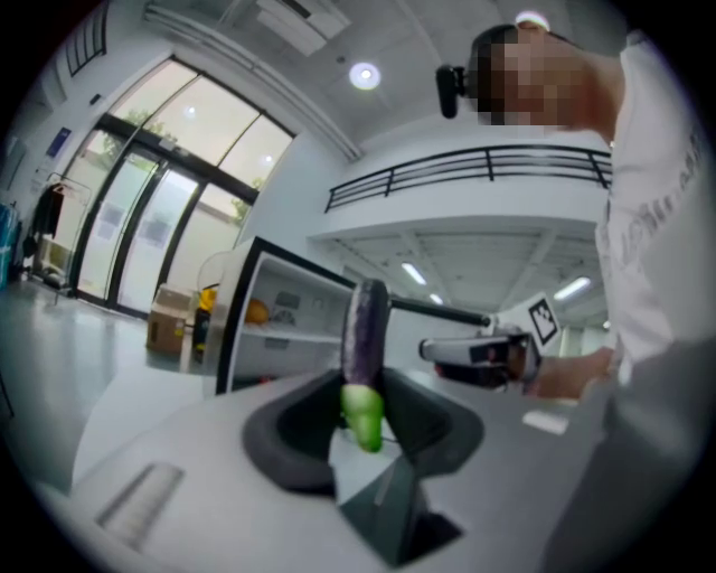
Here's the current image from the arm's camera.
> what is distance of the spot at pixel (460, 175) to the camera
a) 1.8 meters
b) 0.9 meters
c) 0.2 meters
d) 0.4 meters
a)
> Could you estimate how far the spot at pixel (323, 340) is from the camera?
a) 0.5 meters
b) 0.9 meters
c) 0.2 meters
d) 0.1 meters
a)
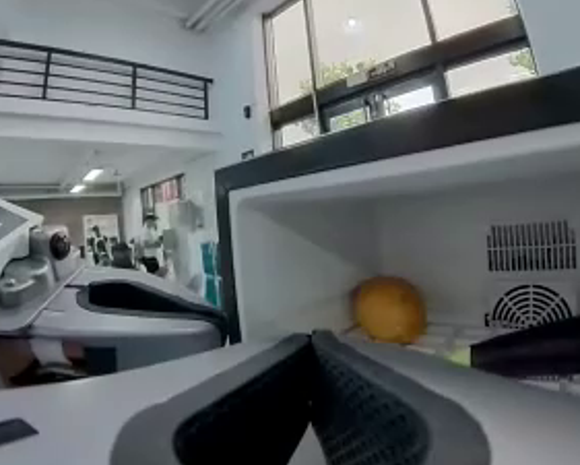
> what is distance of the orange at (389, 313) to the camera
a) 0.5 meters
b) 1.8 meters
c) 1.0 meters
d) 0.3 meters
d)
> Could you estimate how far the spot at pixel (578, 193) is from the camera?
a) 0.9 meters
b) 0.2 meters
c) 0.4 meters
b)
